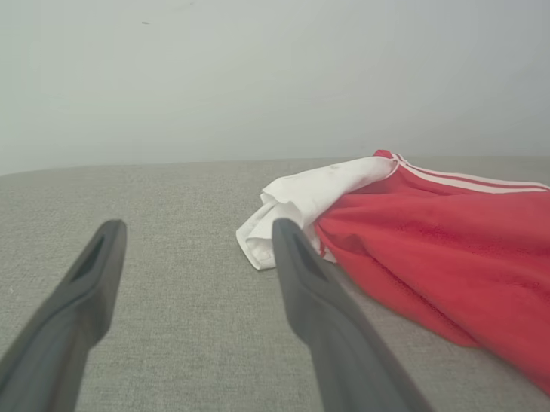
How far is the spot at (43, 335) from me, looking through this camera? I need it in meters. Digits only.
0.06

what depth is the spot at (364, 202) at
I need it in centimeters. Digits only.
30

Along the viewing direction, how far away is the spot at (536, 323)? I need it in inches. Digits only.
9

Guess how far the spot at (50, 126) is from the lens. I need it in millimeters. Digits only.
623

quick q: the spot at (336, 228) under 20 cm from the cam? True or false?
False.

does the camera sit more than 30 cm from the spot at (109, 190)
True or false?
True.

